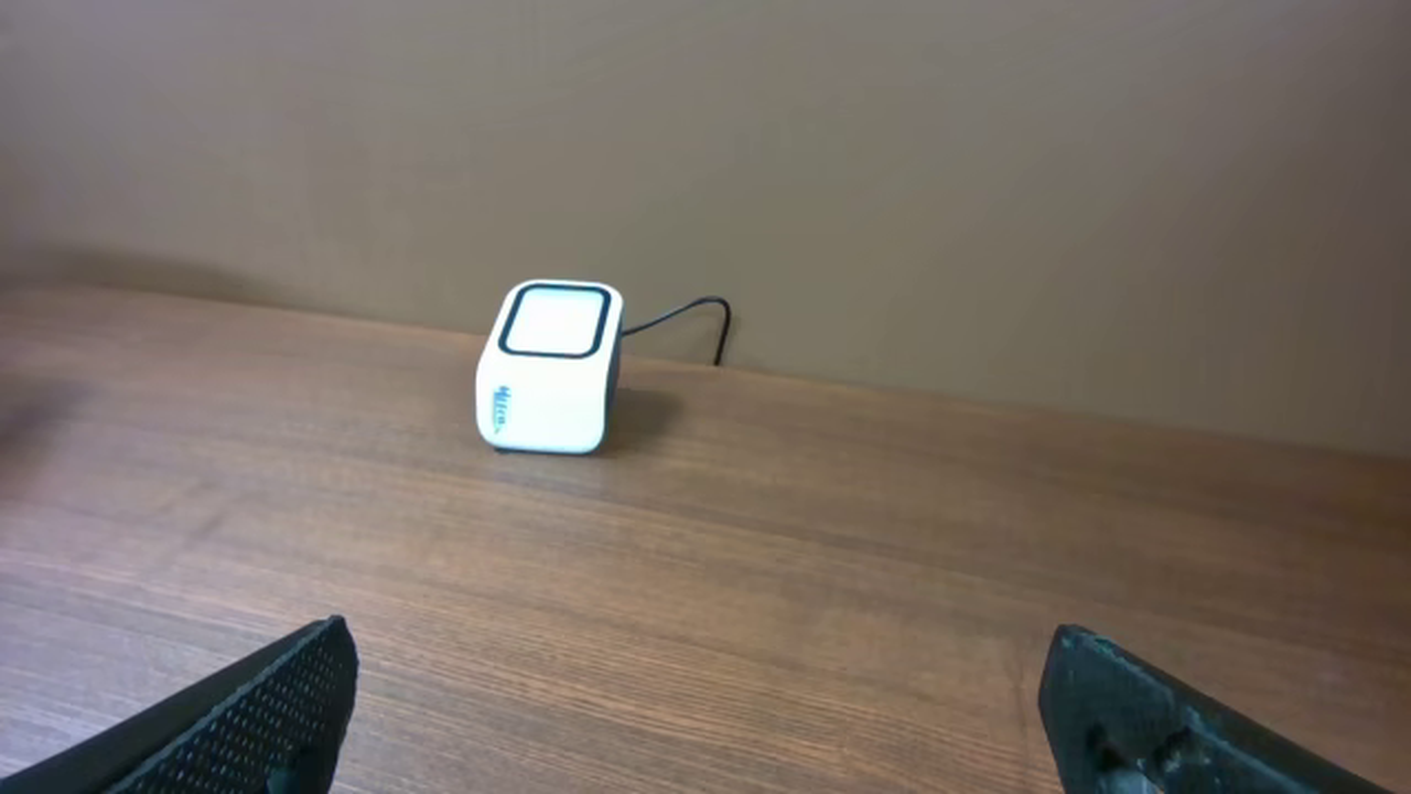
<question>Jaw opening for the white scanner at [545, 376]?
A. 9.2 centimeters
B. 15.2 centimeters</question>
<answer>A</answer>
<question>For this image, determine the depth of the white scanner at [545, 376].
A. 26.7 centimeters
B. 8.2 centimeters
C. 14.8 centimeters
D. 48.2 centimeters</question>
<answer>D</answer>
